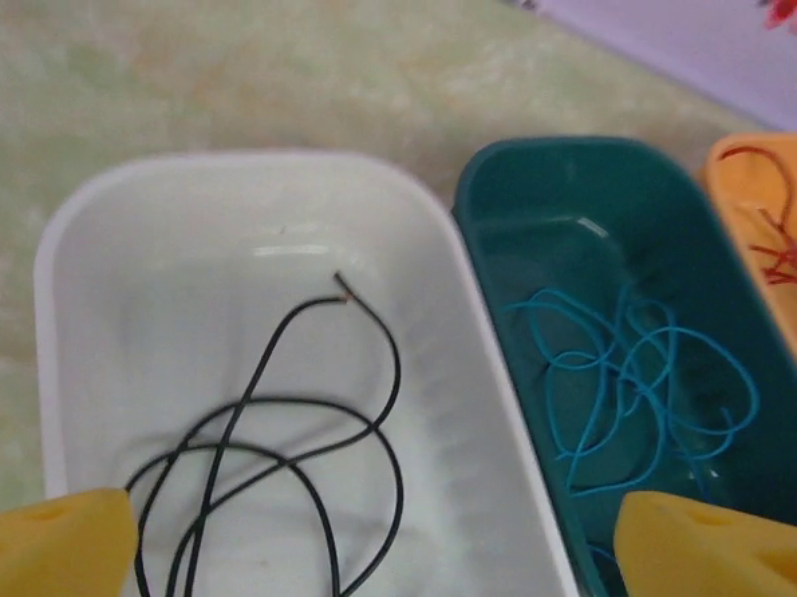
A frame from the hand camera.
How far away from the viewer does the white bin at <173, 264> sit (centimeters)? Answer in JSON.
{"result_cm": 25}
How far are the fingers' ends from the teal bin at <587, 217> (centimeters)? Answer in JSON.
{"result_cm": 29}
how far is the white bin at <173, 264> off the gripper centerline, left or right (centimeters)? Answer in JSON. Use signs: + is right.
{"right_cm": -10}
